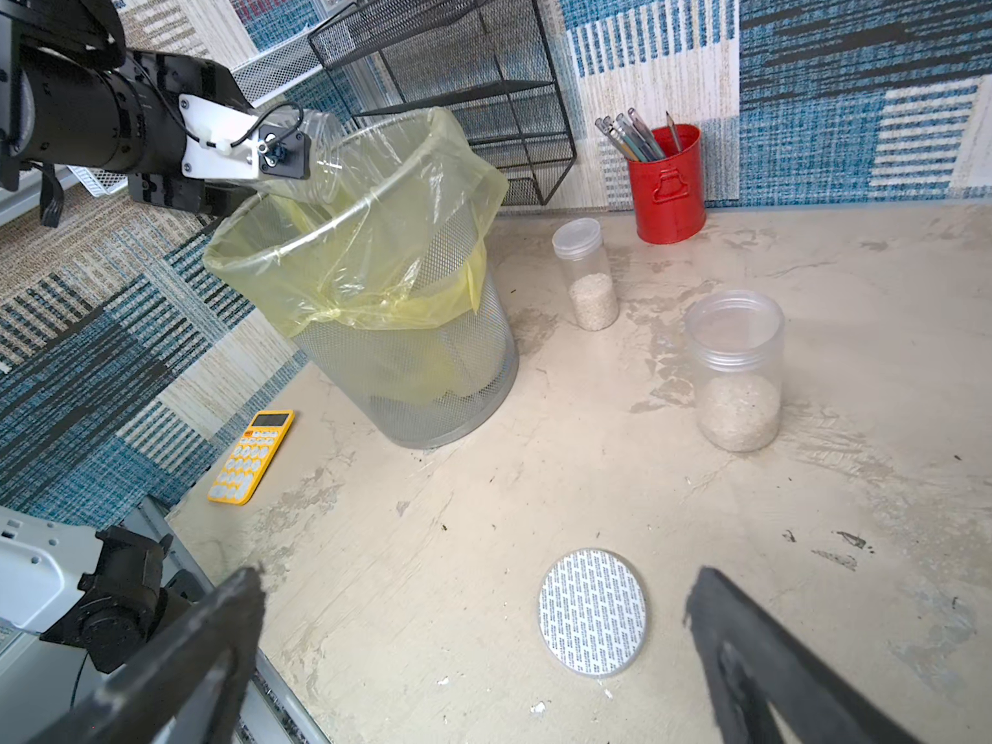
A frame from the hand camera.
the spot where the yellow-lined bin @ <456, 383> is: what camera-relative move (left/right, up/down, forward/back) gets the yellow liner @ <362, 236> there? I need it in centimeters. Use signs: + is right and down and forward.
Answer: +6.7, +11.6, +13.7
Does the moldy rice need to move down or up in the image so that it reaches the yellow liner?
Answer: up
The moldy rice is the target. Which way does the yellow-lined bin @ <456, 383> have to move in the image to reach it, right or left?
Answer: right
